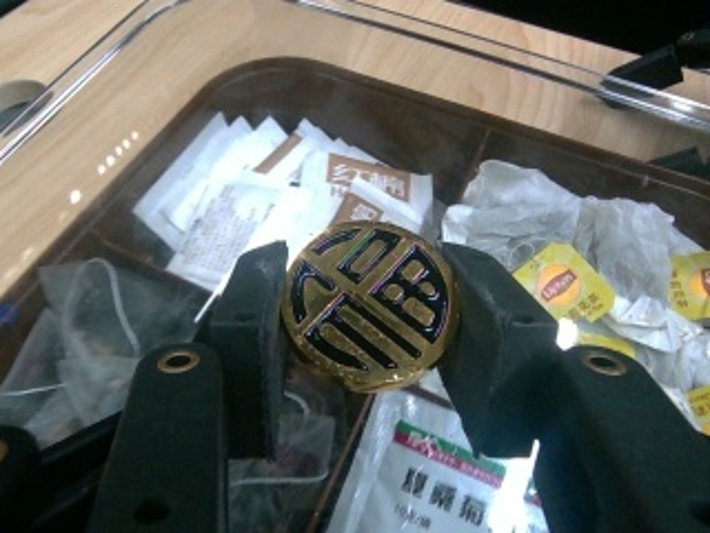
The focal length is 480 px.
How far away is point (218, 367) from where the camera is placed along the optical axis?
6.8 cm

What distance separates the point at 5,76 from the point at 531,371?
389 millimetres

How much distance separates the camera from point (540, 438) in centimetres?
7.8

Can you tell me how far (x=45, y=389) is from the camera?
0.522ft

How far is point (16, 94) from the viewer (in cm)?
31.4

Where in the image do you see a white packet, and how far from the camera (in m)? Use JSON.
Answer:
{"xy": [442, 476], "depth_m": 0.149}

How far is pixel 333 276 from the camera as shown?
9.3 centimetres

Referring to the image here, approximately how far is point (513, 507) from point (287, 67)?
0.675 feet

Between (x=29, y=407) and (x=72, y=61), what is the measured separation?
27.3 centimetres

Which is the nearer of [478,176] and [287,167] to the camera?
[478,176]

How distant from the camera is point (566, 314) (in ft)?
0.625

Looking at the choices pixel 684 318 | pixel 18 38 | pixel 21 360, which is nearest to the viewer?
pixel 21 360

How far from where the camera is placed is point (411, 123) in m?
0.238

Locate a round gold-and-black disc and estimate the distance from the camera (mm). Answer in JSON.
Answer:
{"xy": [369, 305], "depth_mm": 90}

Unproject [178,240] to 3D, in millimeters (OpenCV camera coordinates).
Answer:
(-80, -11, 211)

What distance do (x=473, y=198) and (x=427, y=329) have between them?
135 millimetres

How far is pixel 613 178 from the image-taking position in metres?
0.212

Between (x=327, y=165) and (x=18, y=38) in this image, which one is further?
(x=18, y=38)

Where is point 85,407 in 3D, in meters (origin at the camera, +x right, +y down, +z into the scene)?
(-0.089, 0.047, 0.152)
